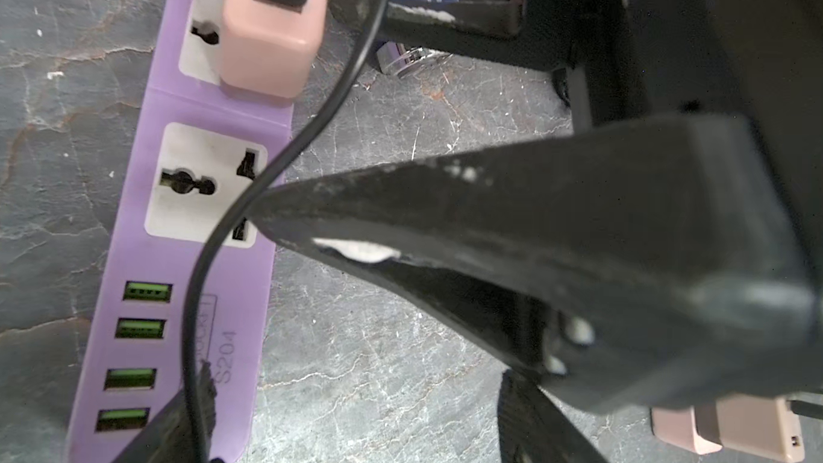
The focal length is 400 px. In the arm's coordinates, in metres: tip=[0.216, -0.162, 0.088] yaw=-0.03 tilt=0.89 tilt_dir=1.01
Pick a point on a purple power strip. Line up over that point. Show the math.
Purple power strip: at (151, 259)
Going straight down, the gripper lands at: (265, 362)
Offset right in the image ≈ -0.041 m
Offset up in the image ≈ 0.033 m
Image right, in the arm's axes = (cos(yaw), sin(yaw)) = (cos(-0.03), sin(-0.03)) = (1.000, -0.030)
Image up, in the arm's axes = (-sin(yaw), cos(yaw)) = (0.030, 1.000)
Move = offset right · image right + offset up · image up = -0.041 · (1.000, -0.030) + 0.033 · (0.030, 1.000) = (-0.040, 0.034) m
New position = tip + move = (0.216, -0.162) + (-0.040, 0.034) = (0.176, -0.128) m
Length of the move = √((-0.040)² + 0.034²) = 0.052 m
Already lined up (within 0.02 m)? 0.052 ≥ 0.02, so no
